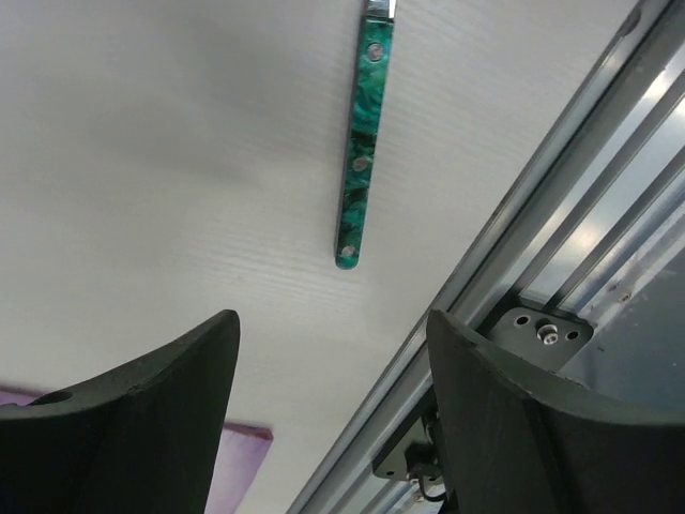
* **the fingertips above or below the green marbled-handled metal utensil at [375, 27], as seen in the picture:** below
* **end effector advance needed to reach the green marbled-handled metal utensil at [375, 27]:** 9 centimeters
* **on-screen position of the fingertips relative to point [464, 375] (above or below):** above
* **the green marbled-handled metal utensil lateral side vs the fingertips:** right
